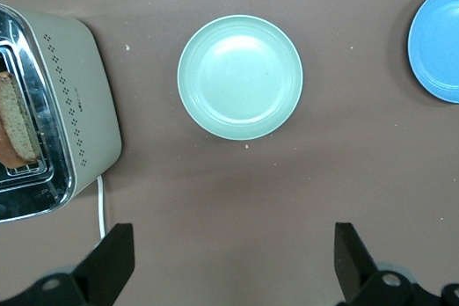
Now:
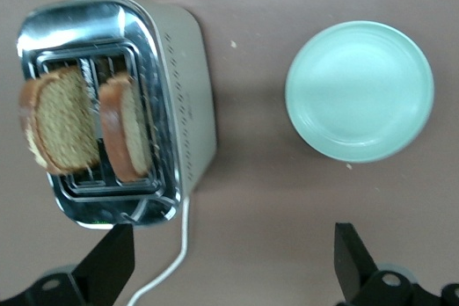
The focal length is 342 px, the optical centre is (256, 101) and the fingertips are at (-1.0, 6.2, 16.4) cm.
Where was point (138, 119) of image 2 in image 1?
[22, 111]
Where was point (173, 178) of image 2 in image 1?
[63, 162]
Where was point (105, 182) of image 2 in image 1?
out of view
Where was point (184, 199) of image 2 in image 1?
[83, 187]
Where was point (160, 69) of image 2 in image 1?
[38, 63]
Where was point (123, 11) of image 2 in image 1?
out of view
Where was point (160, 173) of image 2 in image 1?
[49, 160]
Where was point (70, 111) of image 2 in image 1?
out of view
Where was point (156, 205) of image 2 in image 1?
[49, 191]
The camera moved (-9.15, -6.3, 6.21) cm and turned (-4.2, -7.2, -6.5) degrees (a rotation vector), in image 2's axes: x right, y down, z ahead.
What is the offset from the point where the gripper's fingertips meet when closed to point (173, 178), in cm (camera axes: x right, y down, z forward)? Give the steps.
In image 1: (63, 162)
Lens distortion: small
With the camera's turn undone = (63, 162) rotated by (4.2, 7.2, 6.5) degrees = (114, 115)
Shift in y = 115 − 178 = -63 px
Pixels from centre = 115 − 101 = 14 px
Depth = (focal length × move down − pixels from centre × move ahead) ÷ shift = (342 × (-6.3) − 14 × 6.21) ÷ (-63) = (-2154.6 − 86.94) ÷ (-63) = -2241.54 ÷ (-63) = 35.6 cm
Right of the camera = (x − centre x) × depth ÷ focal length = (173 − 256) × 35.6 ÷ 342 = -8.6 cm
Down from the camera = (y − centre y) × depth ÷ focal length = (178 − 101) × 35.6 ÷ 342 = 8.0 cm
From the fingertips = (right, down, depth) − fingertips = (-8.6, 8.0, 35.6) − (-1.0, 6.2, 16.4) = (-7.6, 1.8, 19.2) cm
Between the fingers? no
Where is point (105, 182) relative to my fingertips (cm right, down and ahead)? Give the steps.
In image 1: out of view, so can't triangulate
Estimated depth ≈ 36.8 cm
Right of the camera ≈ -16.4 cm
Down from the camera ≈ 8.8 cm
From the fingertips = (right, down, depth) − fingertips = (-16.4, 8.8, 36.8) − (-1.0, 6.2, 16.4) = (-15.4, 2.6, 20.4) cm
Between the fingers? no
